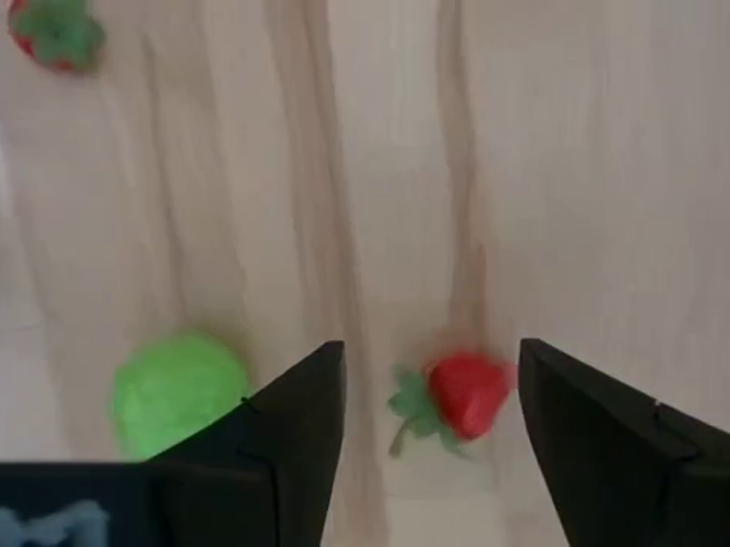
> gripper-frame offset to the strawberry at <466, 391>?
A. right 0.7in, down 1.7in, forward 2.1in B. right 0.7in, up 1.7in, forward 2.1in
A. right 0.7in, down 1.7in, forward 2.1in
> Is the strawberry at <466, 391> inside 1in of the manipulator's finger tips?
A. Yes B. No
B. No
